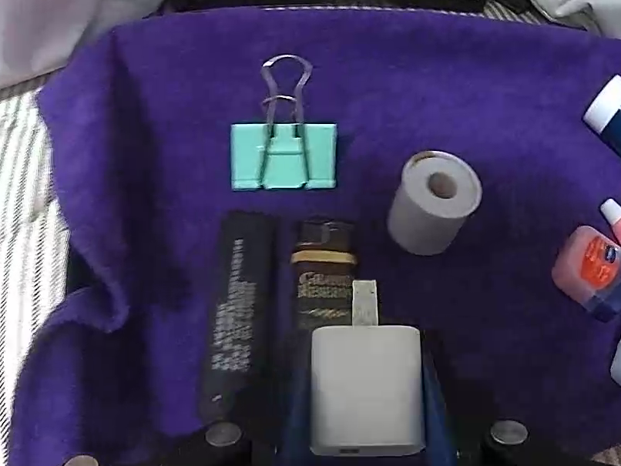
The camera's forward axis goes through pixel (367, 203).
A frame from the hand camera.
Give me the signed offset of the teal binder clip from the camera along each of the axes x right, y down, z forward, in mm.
(-31, -28, 185)
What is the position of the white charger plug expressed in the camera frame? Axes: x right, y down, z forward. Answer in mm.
(1, 36, 99)
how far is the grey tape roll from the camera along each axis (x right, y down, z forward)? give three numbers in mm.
(25, -7, 166)
